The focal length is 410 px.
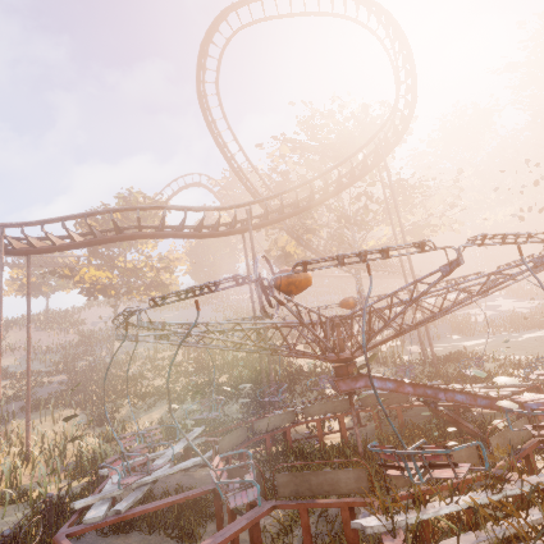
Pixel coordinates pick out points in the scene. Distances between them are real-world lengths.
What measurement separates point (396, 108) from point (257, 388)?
16371 millimetres

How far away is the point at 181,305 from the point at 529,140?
5810 centimetres

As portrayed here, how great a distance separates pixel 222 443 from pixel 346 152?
2656 centimetres

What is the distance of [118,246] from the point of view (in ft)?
127

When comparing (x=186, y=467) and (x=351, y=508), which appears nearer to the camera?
(x=351, y=508)

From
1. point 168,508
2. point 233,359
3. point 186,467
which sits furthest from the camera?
point 233,359

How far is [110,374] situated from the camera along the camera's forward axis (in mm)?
33510

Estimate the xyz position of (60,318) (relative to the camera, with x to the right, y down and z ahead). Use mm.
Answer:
(-31083, 6331, 62833)

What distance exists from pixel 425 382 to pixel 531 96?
227ft

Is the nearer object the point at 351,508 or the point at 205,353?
the point at 351,508

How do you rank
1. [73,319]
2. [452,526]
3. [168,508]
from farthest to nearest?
1. [73,319]
2. [168,508]
3. [452,526]

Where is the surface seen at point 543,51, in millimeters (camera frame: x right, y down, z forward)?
(39508, -32100, 54872)

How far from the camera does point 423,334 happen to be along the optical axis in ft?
108

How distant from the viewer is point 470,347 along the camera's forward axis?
86.7 feet

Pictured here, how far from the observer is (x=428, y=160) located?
200ft

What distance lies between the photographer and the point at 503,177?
54366 mm

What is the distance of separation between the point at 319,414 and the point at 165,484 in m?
4.70

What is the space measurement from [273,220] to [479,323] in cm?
2510

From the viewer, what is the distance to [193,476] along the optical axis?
12.4m

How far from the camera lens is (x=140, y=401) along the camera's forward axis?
83.2 ft

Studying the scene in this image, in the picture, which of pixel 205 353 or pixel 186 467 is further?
pixel 205 353

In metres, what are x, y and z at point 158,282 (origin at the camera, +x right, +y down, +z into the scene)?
(-10.28, 0.68, 37.94)

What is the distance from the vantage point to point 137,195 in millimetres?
38465
